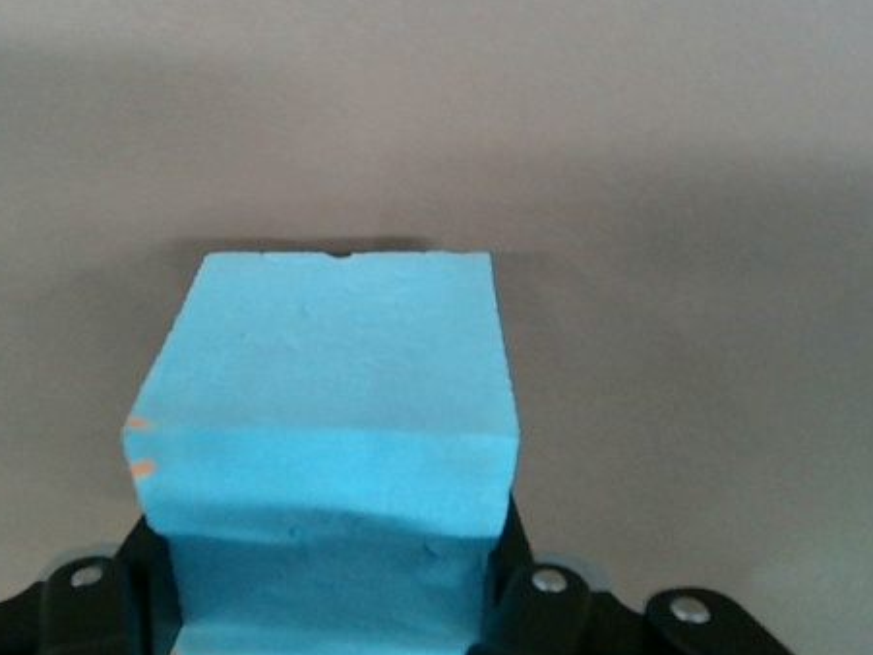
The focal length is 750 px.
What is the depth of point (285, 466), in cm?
11.8
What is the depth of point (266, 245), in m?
0.18
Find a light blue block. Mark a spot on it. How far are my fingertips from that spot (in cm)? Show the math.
Where the fingertips would meet: pixel (338, 532), depth ≈ 16.4 cm
Light blue block: pixel (322, 438), depth ≈ 11.5 cm
Ahead = object depth - fingertip depth = 11.5 - 16.4 = -4.9 cm
Right of the fingertips ≈ 0.1 cm
Down from the fingertips ≈ -3.3 cm
Distance = sqrt(ahead^2 + right^2 + down^2) = sqrt((-4.9)^2 + 0.1^2 + (-3.3)^2) = 5.9 cm
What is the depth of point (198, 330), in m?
0.14
